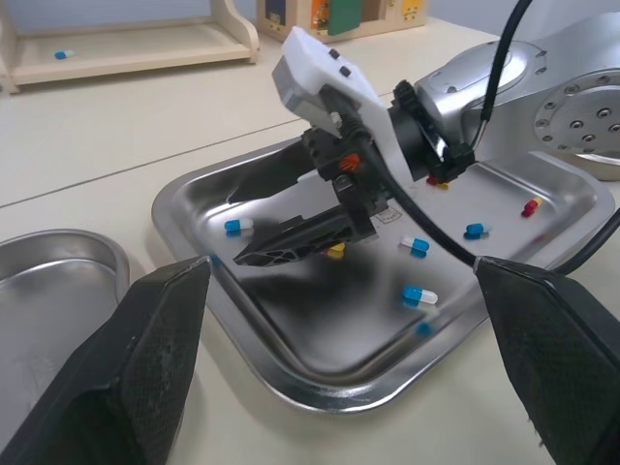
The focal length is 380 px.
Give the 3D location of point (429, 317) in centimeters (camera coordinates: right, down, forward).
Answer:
(6.9, 4.9, 22.3)

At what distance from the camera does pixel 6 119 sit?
1.255 ft

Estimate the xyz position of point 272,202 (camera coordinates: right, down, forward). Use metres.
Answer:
(-0.030, -0.023, 0.298)

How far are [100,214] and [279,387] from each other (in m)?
0.202

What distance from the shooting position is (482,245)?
0.271 meters

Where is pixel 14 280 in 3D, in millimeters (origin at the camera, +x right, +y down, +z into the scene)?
(-178, 28, 225)

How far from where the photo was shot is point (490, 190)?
0.324 meters

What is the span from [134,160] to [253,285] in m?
0.188

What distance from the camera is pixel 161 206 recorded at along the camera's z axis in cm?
25.3

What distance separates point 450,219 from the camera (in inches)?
11.50

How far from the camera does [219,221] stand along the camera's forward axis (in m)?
0.279

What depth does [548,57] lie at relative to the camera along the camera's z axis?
0.190 meters

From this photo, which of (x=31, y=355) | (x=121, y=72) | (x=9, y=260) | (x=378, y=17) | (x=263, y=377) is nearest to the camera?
(x=263, y=377)

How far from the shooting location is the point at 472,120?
0.201 m

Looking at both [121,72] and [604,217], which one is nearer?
[604,217]

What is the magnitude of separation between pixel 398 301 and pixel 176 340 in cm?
17.5

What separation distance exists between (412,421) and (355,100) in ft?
0.491

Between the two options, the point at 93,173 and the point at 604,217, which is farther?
the point at 93,173

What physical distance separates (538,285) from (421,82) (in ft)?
0.534

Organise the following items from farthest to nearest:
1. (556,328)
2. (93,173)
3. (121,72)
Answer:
(121,72) > (93,173) > (556,328)

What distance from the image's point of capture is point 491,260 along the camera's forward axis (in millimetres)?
96

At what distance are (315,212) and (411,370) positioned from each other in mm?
148

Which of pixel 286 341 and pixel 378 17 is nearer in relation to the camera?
pixel 286 341
